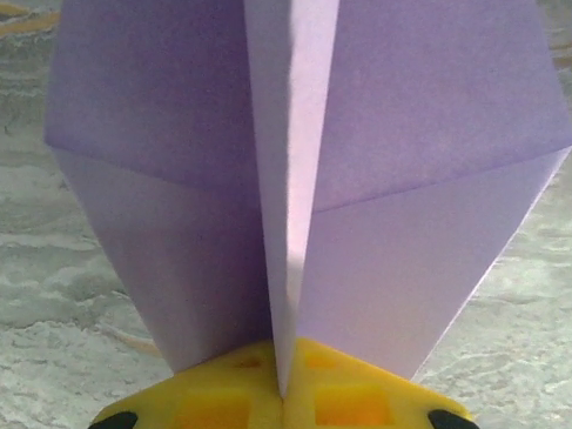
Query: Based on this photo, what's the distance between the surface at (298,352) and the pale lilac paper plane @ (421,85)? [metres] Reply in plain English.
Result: Close to 0.054 metres.
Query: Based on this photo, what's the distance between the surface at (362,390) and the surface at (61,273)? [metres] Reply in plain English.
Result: Close to 0.072 metres.
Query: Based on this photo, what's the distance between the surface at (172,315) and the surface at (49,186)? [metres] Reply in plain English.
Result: Close to 0.039 metres.
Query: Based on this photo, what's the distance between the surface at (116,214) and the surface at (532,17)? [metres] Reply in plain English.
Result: Close to 0.098 metres.
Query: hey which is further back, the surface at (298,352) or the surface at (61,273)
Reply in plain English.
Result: The surface at (61,273) is the more distant one.
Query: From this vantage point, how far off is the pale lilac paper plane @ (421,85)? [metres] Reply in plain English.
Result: Estimated at 0.087 metres.
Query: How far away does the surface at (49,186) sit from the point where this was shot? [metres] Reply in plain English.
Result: The depth is 0.097 metres.
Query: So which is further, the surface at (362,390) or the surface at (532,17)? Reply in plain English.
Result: The surface at (532,17) is the farther one.
